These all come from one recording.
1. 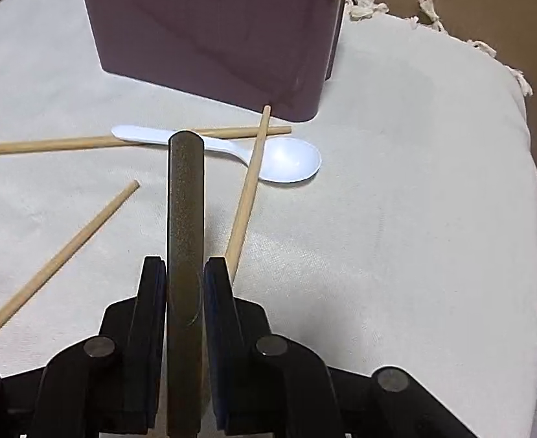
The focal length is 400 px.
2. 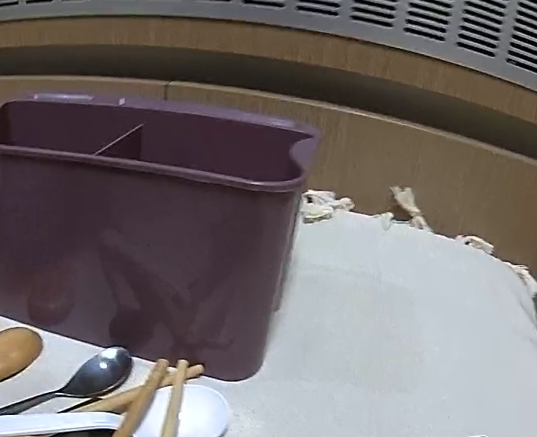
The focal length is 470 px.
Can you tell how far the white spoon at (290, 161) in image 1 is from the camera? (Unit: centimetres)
About 24.4 centimeters
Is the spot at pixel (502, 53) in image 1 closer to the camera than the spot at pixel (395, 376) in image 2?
No
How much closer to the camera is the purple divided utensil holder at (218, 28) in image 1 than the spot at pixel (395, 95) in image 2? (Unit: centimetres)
10.6 centimeters
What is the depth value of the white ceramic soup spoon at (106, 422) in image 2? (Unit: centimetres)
About 17.6 centimeters
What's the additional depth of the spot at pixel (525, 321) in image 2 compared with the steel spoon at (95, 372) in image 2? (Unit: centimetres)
About 8.1 centimeters
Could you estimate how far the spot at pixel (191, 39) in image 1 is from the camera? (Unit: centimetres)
About 23.4 centimeters
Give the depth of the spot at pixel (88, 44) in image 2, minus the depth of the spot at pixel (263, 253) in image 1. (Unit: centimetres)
14.2 centimeters
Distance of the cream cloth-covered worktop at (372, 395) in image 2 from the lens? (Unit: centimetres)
About 21.8 centimeters
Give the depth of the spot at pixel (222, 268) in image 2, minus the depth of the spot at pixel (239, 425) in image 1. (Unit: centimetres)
11.6 centimeters
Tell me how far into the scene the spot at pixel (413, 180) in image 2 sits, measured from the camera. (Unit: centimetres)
About 34.6 centimeters
